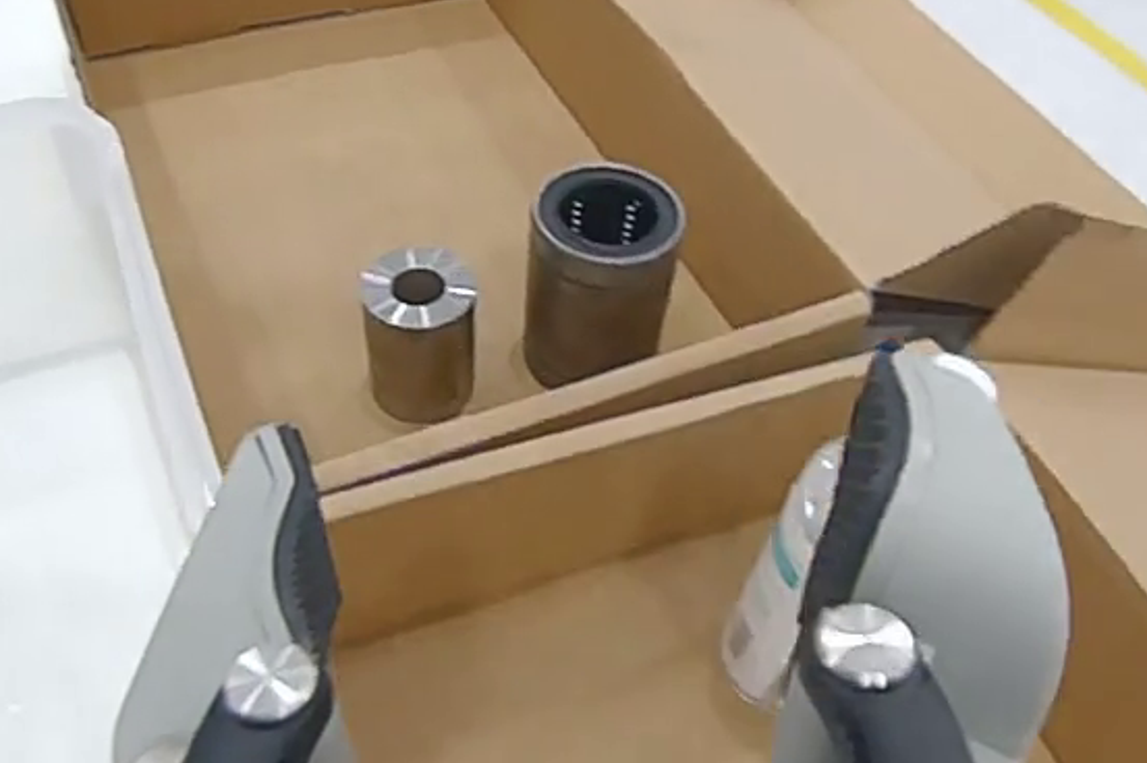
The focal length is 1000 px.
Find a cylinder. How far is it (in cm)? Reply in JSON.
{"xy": [606, 229], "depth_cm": 35.6}
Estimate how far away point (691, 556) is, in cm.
33.9
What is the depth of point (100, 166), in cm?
30.0
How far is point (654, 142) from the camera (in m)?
0.424
